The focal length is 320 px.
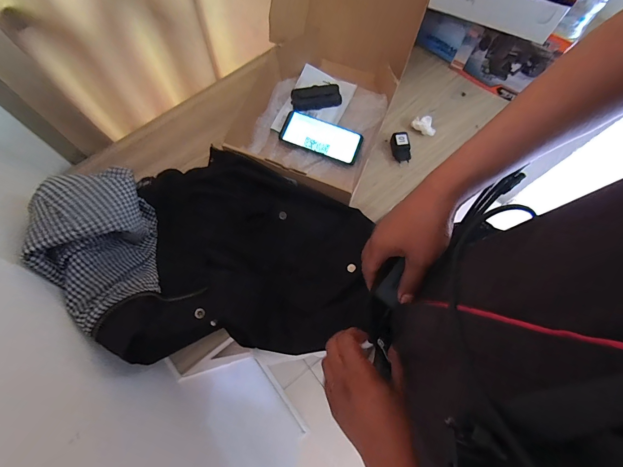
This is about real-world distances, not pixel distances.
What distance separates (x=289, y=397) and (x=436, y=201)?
1107mm

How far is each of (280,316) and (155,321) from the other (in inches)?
7.04

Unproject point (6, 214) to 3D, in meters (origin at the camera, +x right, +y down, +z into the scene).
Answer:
(-0.416, -0.025, 0.436)

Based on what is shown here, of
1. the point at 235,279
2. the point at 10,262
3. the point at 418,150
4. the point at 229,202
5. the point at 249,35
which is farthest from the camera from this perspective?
the point at 249,35

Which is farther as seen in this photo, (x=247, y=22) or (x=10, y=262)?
(x=247, y=22)

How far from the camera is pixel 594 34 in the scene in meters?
0.27

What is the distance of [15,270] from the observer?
0.38m

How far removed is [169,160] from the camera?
67.2cm

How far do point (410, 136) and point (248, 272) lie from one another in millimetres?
443

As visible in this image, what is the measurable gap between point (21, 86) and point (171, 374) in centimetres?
53.2

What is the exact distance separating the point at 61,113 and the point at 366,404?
2.291 feet

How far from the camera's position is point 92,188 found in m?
0.43

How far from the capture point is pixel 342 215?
585 millimetres

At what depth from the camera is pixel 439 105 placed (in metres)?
0.71

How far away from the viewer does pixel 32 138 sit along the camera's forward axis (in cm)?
58.8

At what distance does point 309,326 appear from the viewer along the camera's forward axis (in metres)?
0.50

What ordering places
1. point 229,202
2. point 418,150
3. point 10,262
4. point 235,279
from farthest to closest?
point 418,150, point 229,202, point 235,279, point 10,262

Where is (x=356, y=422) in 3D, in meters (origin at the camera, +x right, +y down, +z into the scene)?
(0.045, 0.190, 0.321)

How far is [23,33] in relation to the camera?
0.55 m

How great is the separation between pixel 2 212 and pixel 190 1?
0.47 meters

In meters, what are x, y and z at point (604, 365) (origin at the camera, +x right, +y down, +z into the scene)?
(0.133, 0.060, 0.145)

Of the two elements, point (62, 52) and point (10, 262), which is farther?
point (62, 52)
